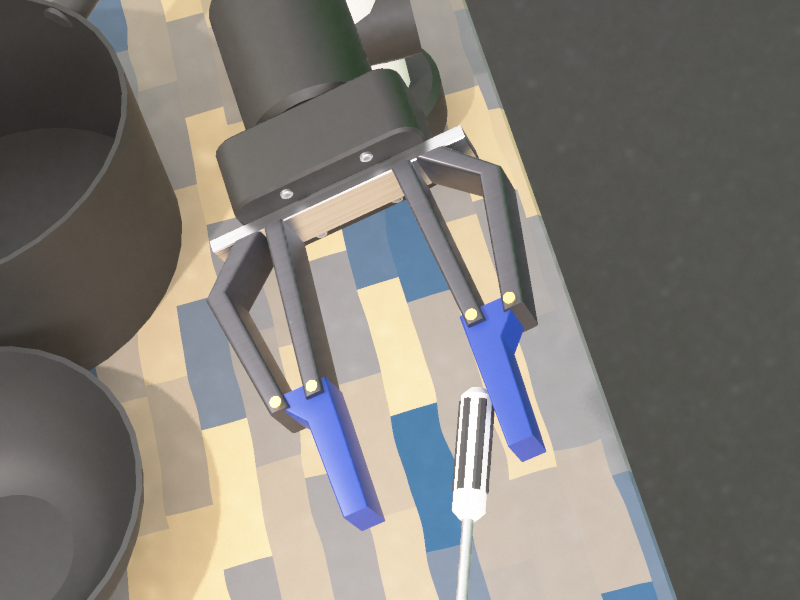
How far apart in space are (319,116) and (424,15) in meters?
0.41

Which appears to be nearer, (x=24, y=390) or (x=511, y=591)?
(x=511, y=591)

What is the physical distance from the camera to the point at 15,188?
1.02 meters

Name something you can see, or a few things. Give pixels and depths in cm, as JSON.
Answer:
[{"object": "screwdriver", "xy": [471, 472], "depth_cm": 60.7}]

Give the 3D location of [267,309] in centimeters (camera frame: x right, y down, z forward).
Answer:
(-7.3, 0.5, 94.8)

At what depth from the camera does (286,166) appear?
65.4 centimetres

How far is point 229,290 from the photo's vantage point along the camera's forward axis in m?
0.66

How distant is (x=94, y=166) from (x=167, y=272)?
0.10 meters

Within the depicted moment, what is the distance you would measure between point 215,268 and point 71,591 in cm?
20.5

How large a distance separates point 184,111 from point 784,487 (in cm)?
74.6

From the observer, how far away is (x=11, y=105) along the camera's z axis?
1030 mm

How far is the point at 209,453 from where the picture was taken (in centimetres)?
90.2

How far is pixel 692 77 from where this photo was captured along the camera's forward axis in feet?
5.97

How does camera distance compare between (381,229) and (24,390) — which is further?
(381,229)

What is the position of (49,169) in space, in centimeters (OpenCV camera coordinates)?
(-21.0, -7.8, 102.8)

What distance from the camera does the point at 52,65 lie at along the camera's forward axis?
0.99 metres

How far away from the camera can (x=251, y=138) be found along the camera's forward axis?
664 millimetres

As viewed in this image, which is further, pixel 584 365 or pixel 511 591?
pixel 584 365
